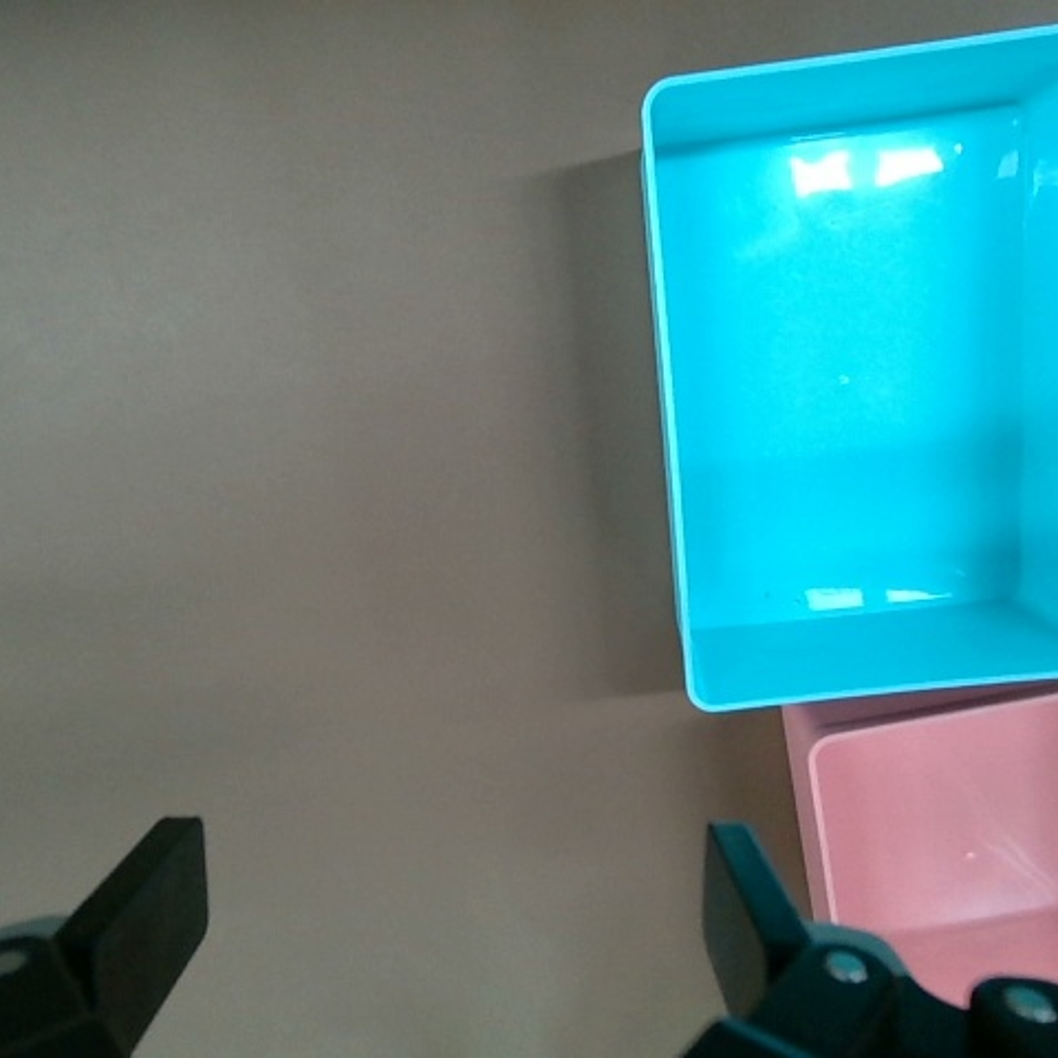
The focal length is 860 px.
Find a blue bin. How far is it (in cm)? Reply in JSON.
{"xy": [902, 236], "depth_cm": 50.0}
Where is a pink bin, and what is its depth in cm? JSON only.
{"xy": [1026, 832], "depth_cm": 57.7}
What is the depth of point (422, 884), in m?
0.60
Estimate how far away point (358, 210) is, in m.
0.51
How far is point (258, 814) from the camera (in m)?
0.59
